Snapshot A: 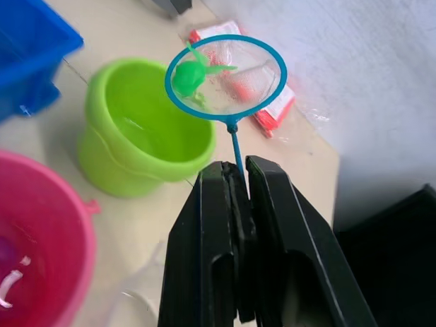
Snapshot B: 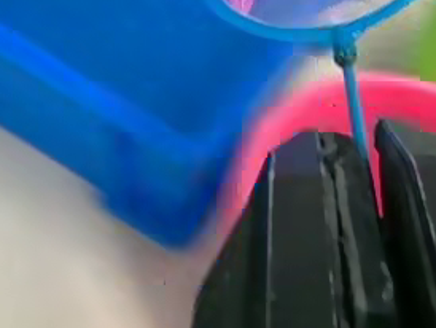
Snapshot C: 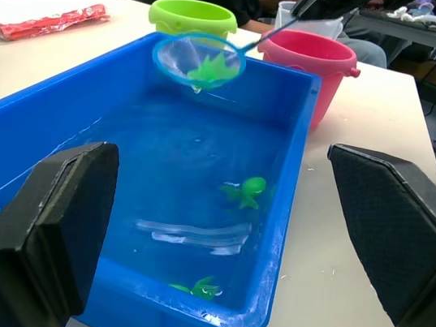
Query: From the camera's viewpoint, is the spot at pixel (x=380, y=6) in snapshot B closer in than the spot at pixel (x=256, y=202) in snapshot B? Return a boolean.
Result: false
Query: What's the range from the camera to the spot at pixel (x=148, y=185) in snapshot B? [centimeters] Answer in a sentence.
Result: The spot at pixel (x=148, y=185) in snapshot B appears at a camera distance of 26.1 centimetres.
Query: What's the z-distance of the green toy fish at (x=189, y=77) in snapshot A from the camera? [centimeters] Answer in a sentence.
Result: The z-distance from the camera to the green toy fish at (x=189, y=77) in snapshot A is 17.4 centimetres.
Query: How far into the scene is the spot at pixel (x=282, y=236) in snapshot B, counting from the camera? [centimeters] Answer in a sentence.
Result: The depth of the spot at pixel (x=282, y=236) in snapshot B is 6.4 centimetres.
